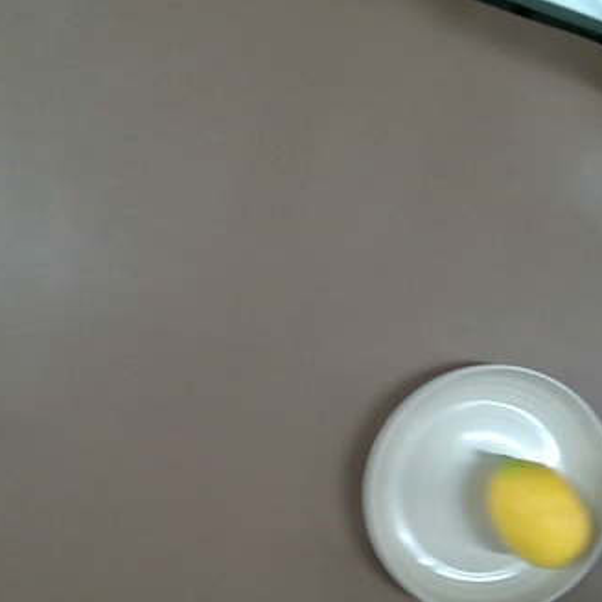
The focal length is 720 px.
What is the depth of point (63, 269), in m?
0.531
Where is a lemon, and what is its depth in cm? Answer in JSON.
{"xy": [540, 514], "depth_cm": 51.0}
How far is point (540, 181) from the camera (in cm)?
55.4
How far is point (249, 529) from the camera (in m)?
0.556
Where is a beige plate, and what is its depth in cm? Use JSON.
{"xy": [433, 507], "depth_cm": 55.9}
